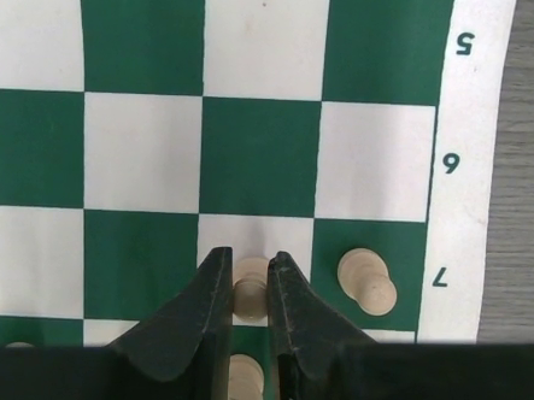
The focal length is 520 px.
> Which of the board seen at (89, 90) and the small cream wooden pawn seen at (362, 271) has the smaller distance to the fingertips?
The small cream wooden pawn sits closer.
